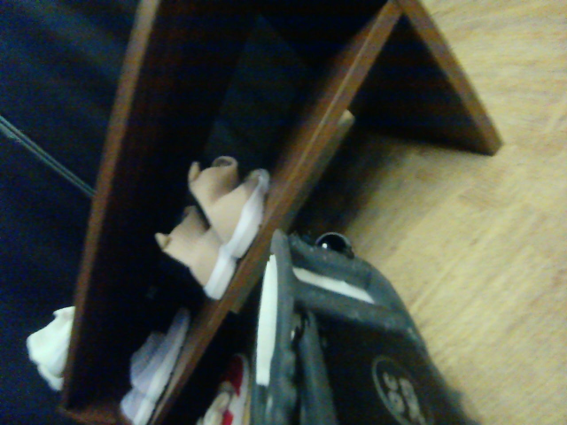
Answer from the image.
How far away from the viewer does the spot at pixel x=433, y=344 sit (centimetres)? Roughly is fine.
18 centimetres.
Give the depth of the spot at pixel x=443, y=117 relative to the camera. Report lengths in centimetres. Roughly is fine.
21 centimetres.
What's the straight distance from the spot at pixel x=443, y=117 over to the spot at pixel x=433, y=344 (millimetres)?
165 millimetres.
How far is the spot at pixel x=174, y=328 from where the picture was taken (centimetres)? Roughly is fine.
38 centimetres.
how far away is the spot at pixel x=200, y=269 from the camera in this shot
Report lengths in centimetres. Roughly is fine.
25 centimetres.
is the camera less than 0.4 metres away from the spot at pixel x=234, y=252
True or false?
True.
